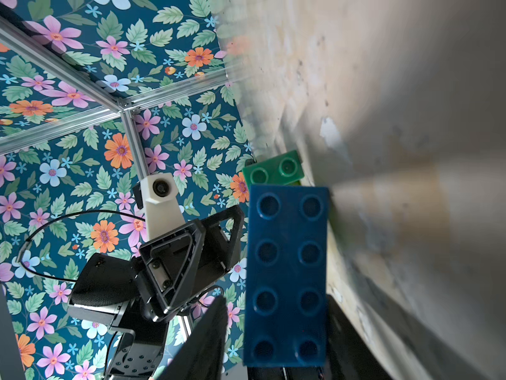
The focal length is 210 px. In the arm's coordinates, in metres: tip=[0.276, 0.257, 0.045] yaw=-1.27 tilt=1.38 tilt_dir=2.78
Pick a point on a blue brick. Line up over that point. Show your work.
Blue brick: at (285, 262)
Spot straight below the gripper: (348, 277)
Error right in the image ≈ -0.018 m
Error up in the image ≈ 0.021 m
Image right, in the arm's axes = (cos(yaw), sin(yaw)) = (cos(-1.27), sin(-1.27)) = (0.296, -0.955)
Image up, in the arm's axes = (-sin(yaw), cos(yaw)) = (0.955, 0.296)
Move = error right × image right + error up × image up = -0.018 × (0.296, -0.955) + 0.021 × (0.955, 0.296) = (0.015, 0.023) m
Goal = tip + move = (0.276, 0.257) + (0.015, 0.023) = (0.291, 0.280) m
Distance to move = √(0.015² + 0.023²) = 0.027 m
Already lined up (within 0.02 m)? 0.027 ≥ 0.02, so no
